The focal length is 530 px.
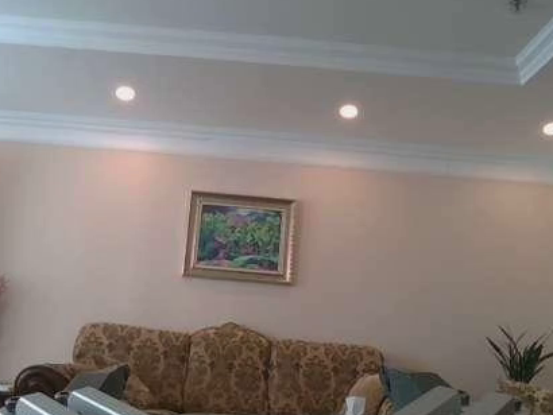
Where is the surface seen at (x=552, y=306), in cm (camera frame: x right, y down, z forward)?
(200.2, 73.0, 396.1)

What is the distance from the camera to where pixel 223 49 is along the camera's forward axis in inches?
124.31

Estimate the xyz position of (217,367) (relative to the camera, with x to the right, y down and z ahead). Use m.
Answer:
(-0.375, 1.023, 3.288)

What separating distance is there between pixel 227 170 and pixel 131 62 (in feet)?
3.645

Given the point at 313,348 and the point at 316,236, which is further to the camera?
the point at 316,236

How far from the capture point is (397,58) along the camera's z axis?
10.673 feet

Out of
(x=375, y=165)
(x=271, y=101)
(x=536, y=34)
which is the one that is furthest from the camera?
(x=375, y=165)

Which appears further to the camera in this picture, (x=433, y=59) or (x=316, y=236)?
(x=316, y=236)

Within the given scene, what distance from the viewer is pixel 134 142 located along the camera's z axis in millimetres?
3992

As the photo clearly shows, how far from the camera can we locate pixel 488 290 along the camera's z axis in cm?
394.9

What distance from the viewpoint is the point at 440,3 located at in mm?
2866

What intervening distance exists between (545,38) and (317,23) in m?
1.237

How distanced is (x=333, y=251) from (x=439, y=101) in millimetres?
1230

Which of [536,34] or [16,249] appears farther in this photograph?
[16,249]

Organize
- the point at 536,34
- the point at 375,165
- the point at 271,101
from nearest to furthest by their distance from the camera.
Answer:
the point at 536,34 → the point at 271,101 → the point at 375,165

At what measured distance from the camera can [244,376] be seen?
10.770 ft

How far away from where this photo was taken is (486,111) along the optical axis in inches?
144.06

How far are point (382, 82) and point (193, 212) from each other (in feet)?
5.147

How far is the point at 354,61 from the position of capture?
3.223 m

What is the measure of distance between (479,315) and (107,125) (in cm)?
308.7

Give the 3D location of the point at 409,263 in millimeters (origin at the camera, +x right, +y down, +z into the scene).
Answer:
(966, 417, 3947)

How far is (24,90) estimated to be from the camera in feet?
11.888

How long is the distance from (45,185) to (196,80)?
142.6cm
